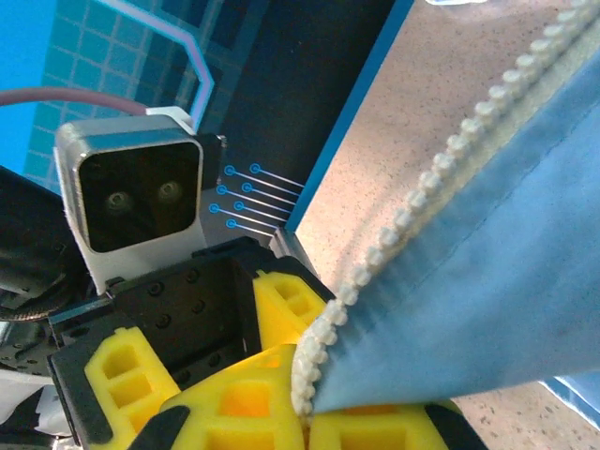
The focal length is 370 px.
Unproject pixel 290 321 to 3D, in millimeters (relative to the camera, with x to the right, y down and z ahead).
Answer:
(-4, 33, 130)

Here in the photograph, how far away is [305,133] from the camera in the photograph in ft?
2.059

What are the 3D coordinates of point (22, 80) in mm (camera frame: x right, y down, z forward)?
(-369, -197, 482)

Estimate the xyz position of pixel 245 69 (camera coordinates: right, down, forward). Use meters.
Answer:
(-0.085, -0.241, 0.555)

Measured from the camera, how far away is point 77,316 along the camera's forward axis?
0.439 ft

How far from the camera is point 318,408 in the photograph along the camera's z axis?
6.2cm

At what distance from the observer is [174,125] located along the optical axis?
13.7 cm

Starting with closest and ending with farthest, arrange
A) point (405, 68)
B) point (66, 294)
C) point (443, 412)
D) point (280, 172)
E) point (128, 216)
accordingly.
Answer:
point (443, 412)
point (128, 216)
point (66, 294)
point (405, 68)
point (280, 172)

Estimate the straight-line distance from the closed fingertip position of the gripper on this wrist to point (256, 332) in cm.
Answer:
6.7

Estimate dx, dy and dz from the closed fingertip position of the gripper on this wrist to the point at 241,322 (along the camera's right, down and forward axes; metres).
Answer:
(-0.029, 0.008, 0.076)

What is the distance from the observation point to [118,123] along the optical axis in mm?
130

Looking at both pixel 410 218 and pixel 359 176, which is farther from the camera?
pixel 359 176

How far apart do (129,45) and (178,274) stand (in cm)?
48.0

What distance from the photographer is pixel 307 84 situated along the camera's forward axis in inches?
23.28

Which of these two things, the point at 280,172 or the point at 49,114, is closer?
the point at 49,114

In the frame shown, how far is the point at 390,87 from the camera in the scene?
19.30 inches

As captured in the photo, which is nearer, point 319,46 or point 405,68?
point 405,68

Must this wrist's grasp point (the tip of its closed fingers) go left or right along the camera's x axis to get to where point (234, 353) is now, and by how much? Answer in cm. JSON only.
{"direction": "left", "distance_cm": 3.3}

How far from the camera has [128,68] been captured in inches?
20.11

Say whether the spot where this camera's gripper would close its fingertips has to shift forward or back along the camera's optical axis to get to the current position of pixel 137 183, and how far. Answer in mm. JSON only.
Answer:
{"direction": "forward", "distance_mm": 37}

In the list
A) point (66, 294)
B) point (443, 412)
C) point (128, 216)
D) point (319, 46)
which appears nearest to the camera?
point (443, 412)

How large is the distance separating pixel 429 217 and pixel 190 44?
556 millimetres

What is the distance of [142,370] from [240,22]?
0.539m

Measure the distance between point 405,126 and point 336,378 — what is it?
0.422m

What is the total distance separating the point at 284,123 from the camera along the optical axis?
609 mm

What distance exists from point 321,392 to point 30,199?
19.3cm

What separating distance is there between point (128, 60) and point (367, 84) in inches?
13.68
